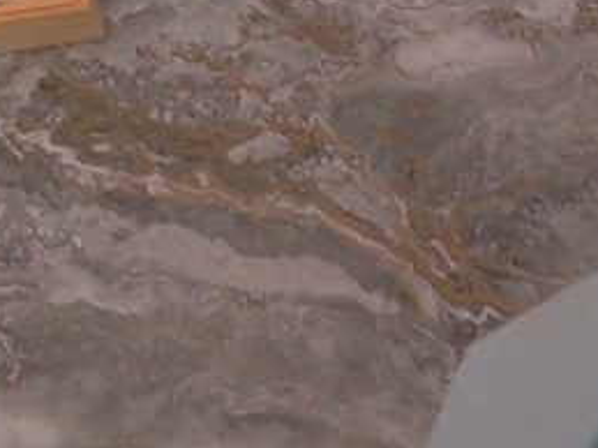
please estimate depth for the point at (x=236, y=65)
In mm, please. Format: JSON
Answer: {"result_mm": 265}
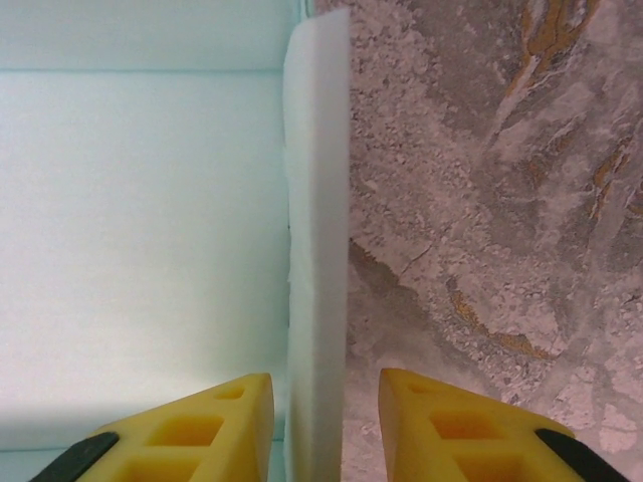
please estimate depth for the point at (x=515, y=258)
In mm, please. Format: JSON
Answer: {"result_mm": 103}
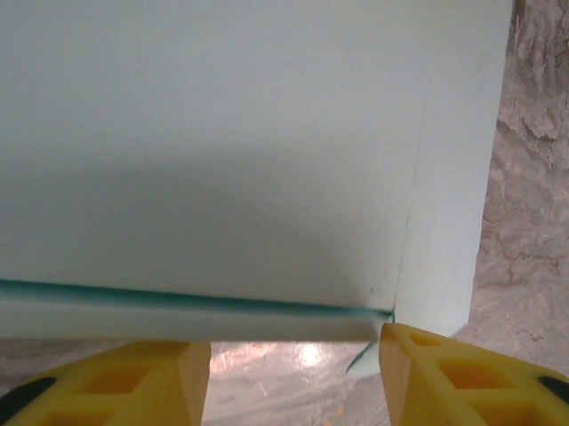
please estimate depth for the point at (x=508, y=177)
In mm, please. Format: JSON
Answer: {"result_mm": 194}
